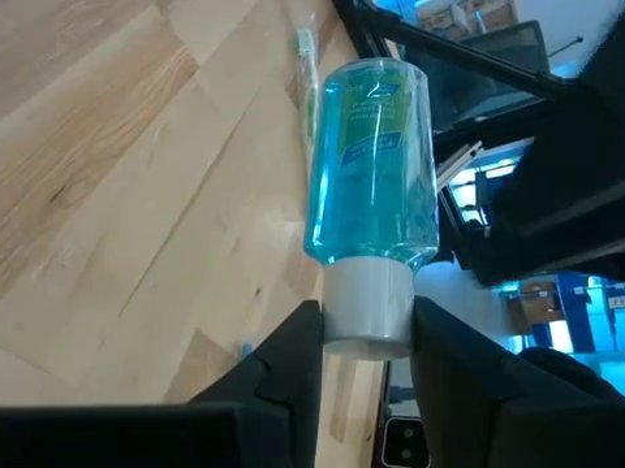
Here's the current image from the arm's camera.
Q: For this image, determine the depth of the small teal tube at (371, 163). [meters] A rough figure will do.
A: 0.11 meters.
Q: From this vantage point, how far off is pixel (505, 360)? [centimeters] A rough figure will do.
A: 7 centimeters.
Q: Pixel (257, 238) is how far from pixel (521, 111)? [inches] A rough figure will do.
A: 18 inches.
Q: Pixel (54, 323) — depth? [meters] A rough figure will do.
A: 0.18 meters.
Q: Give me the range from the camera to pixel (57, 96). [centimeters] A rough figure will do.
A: 20 centimeters.
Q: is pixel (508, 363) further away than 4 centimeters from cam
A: Yes.
